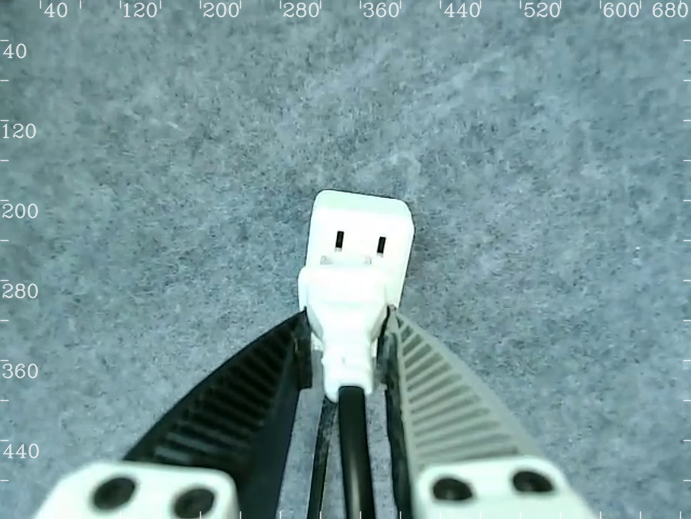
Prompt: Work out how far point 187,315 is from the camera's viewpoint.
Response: ~172 mm

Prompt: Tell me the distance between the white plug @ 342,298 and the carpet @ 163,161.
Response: ~72 mm

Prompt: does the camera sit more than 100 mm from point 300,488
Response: Yep

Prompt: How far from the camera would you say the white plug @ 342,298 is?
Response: ~128 mm

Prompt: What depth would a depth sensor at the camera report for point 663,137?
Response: ~143 mm

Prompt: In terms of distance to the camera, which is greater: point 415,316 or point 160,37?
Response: Point 415,316

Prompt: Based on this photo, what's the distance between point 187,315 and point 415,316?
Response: ~80 mm

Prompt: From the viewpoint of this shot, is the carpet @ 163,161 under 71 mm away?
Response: Nope

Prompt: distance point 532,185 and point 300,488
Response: ~149 mm

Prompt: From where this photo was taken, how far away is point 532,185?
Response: ~149 mm

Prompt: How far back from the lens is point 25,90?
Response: ~145 mm

